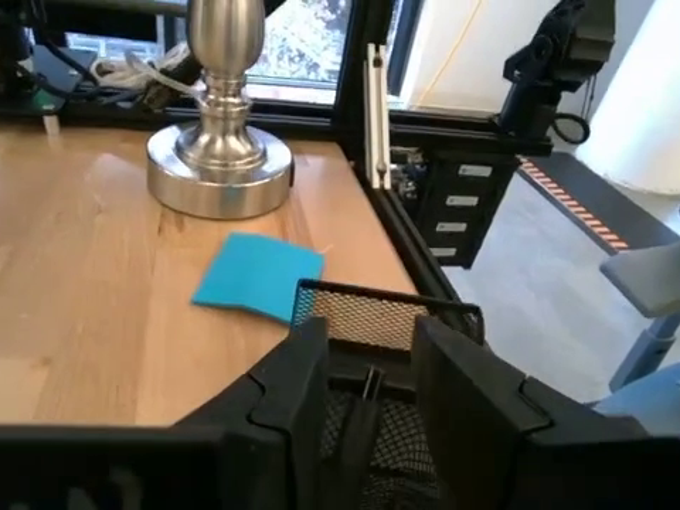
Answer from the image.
1. Determine how far the end effector tips are from the thin black pen at [367, 386]. Give it in cm. Answer in JSON.
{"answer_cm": 15.9}
